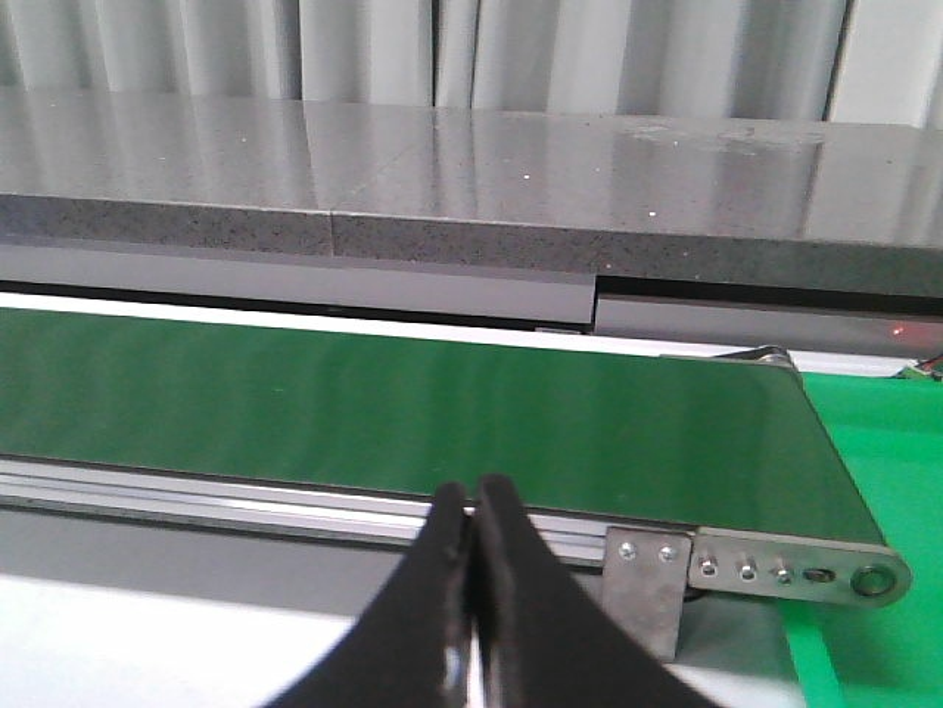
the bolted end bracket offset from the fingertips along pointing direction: 13.9 cm
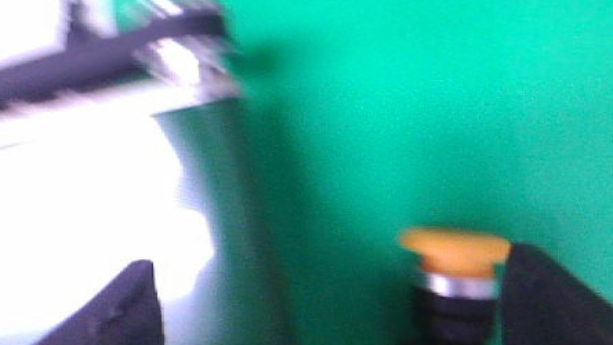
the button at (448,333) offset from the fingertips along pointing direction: 7.7 cm
